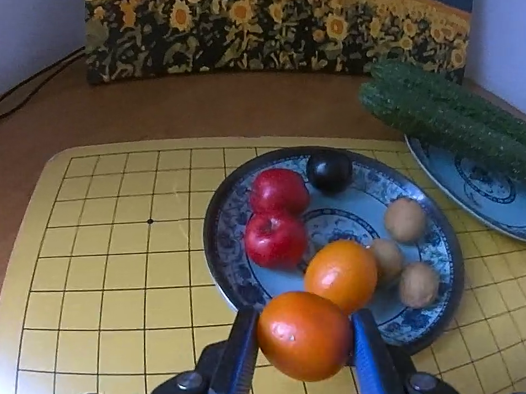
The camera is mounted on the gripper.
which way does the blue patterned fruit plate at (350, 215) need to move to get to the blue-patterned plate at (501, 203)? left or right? Right
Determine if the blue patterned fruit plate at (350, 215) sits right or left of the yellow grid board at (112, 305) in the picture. Right
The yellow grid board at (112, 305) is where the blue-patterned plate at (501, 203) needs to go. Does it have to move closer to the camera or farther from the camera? Closer
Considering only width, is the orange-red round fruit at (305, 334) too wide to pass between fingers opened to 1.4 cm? Yes
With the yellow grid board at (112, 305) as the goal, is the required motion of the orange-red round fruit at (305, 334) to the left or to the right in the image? Left
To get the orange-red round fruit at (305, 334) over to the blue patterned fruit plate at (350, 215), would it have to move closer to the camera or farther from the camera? Farther
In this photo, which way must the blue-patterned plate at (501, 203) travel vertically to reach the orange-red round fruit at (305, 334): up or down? Down
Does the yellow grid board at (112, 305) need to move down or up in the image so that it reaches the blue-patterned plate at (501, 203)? Up
